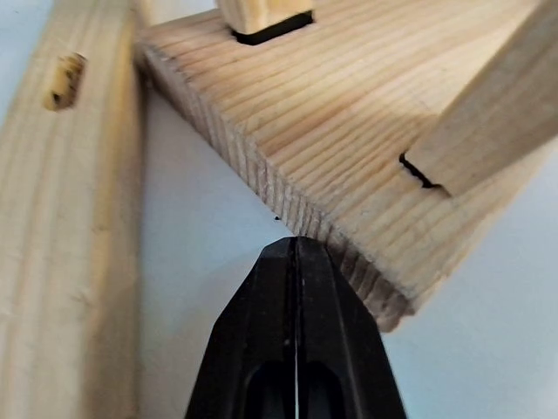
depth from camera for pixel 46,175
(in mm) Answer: 85 millimeters
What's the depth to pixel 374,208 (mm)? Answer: 81 millimeters
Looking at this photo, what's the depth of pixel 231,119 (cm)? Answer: 9.6 centimeters
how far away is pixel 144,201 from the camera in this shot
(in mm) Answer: 114 millimeters
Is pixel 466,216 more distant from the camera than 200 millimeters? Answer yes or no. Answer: no
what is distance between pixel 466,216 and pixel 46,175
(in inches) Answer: 5.2 inches
